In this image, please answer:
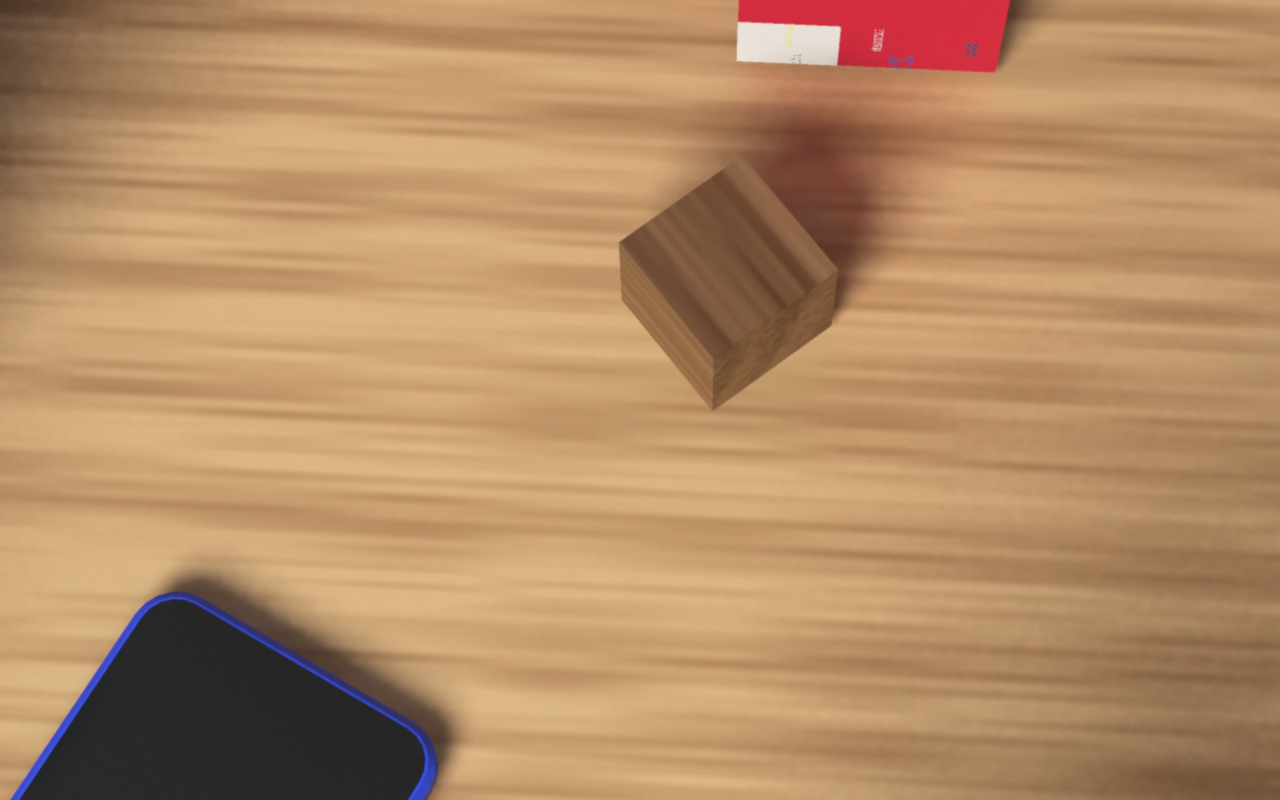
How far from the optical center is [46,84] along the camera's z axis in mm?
708

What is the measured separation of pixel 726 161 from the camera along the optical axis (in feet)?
2.297

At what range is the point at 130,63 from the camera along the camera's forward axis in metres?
0.710

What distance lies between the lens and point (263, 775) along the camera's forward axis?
64.8 cm

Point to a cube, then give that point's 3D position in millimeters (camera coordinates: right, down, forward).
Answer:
(727, 282), at (17, -23, 657)

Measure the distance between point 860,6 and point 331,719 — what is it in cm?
18.1

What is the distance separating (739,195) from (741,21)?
46 mm

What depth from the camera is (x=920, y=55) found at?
0.700 metres

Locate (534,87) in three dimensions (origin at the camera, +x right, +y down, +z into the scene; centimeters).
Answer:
(-2.3, -6.7, 70.7)

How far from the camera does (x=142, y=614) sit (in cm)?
66.0

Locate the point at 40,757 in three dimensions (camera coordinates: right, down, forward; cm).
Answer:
(-11.8, 7.0, 65.1)

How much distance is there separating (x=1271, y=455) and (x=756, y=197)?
118 mm

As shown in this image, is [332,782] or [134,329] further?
[134,329]

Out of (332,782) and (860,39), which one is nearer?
(332,782)

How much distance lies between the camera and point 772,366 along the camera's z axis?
26.89 inches

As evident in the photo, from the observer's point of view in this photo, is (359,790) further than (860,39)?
No

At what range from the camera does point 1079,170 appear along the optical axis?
2.291ft

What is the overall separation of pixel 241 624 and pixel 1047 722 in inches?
6.36
